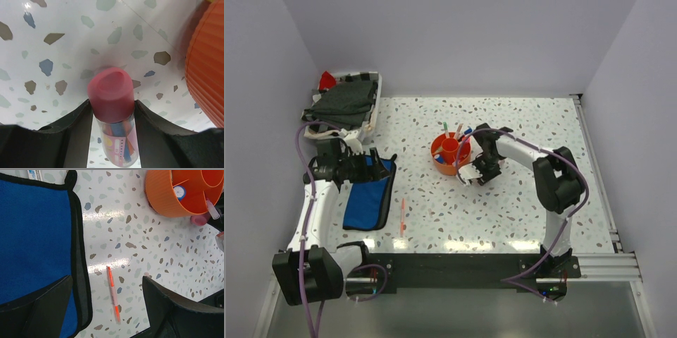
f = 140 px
- the spot at <201, 120> vs the pink tube at <112, 93>, which is further away
- The spot at <201, 120>.
- In this picture, how far from the camera is the spot at <21, 144>? A rough figure will do. Spell it out.
- Four centimetres.
- Distance of the spot at <218, 8> from the lens? A rough figure will do. Spell it out.
- Nine centimetres.
- Compare the depth of the spot at <79, 144> and the spot at <172, 64>; which is closer to the camera?
- The spot at <79, 144>.
